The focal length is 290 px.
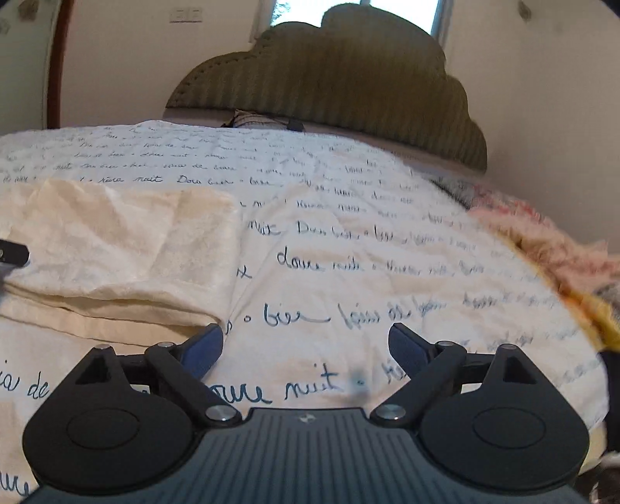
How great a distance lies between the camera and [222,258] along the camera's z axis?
23.0 centimetres

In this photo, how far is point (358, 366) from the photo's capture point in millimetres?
176

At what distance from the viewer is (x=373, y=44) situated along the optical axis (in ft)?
4.042

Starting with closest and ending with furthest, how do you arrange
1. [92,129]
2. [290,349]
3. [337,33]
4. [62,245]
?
[290,349] → [62,245] → [92,129] → [337,33]

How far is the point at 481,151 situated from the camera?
1.758 metres

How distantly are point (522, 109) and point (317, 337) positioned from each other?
7.513 ft

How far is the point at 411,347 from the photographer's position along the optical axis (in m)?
0.109

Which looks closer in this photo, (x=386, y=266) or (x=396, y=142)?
(x=386, y=266)

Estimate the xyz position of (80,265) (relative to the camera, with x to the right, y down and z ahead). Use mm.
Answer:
(-198, 4, 193)

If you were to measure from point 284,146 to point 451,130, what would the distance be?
5.032 feet

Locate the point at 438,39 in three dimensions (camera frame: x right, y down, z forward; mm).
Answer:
(820, -1403, 1294)

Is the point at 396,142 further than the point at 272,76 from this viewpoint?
Yes

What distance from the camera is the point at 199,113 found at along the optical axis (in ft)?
4.309

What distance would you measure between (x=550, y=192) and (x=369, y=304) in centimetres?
188.8

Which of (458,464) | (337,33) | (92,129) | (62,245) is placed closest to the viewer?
(458,464)

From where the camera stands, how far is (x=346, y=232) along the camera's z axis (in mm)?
337

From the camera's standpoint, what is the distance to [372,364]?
181 mm

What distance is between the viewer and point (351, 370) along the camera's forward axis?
17.2 cm

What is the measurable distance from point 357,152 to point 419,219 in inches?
14.69

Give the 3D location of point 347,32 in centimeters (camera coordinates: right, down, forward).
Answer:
(20.5, -121.6, 117.4)

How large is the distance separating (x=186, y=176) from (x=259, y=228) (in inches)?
6.95

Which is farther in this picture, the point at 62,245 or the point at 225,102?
the point at 225,102

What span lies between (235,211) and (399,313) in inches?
7.34
